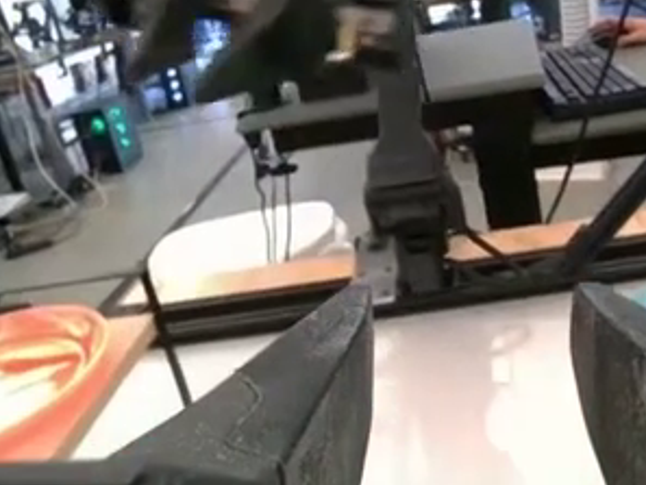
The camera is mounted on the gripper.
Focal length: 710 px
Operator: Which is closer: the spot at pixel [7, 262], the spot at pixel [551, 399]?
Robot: The spot at pixel [551, 399].
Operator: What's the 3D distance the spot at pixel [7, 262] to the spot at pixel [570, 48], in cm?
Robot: Around 316.6cm, point to point.
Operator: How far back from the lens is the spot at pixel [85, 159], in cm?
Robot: The camera is 490.5cm from the spot at pixel [85, 159].
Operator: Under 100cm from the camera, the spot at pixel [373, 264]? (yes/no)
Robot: yes
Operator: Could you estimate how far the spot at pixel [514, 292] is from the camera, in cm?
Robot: Roughly 69.0cm.
